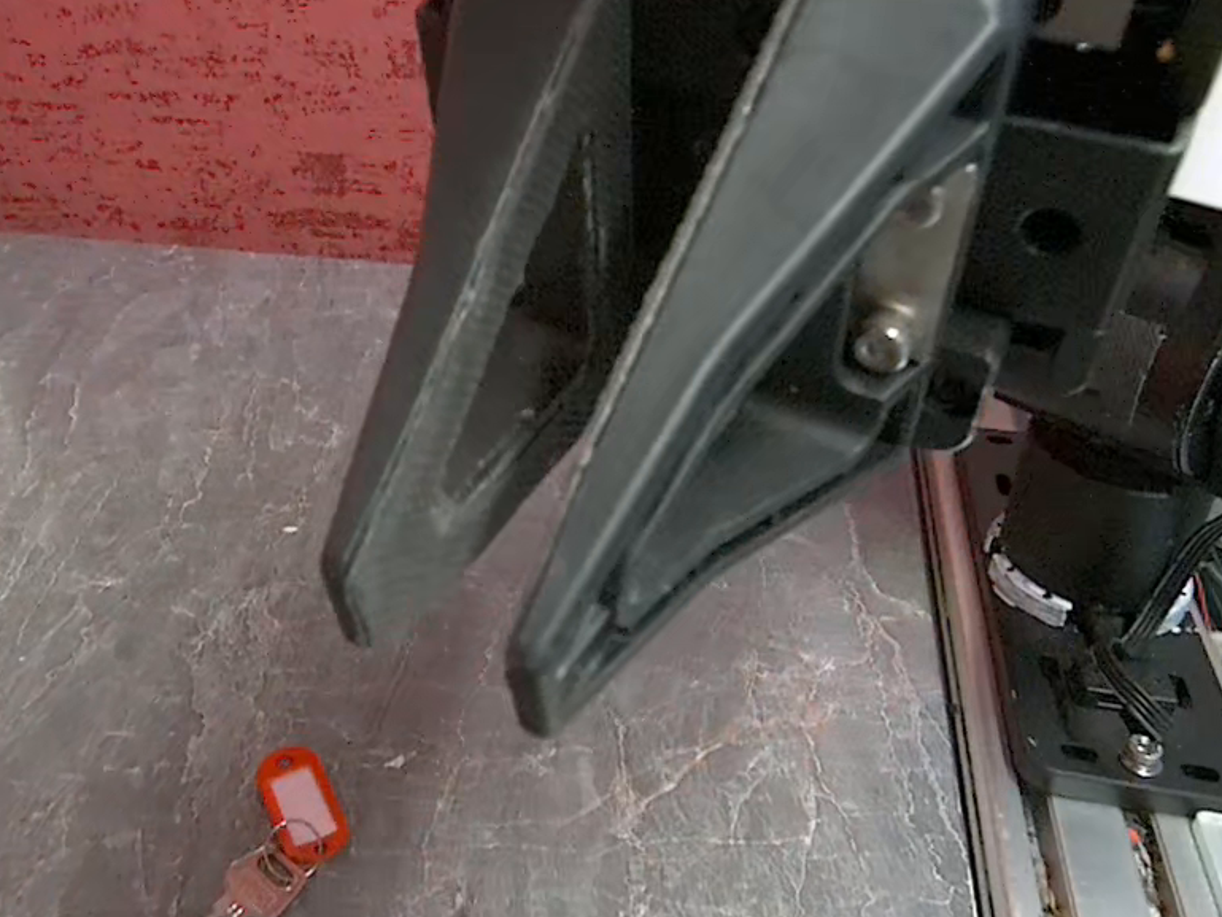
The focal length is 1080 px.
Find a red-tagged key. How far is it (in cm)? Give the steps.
Location: (299, 795)
Opposite edges: (282, 751), (325, 860)
Apparent size = sqrt((325 - 282)^2 + (860 - 751)^2) = 117 px
Physical size: about 4.1 cm
Distance from the camera = focal length * physical size / apparent size = 1080 * 4.1 / 117 = 37.8 cm
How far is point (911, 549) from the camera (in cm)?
45.5
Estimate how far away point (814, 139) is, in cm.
10.7
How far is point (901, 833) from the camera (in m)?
0.341
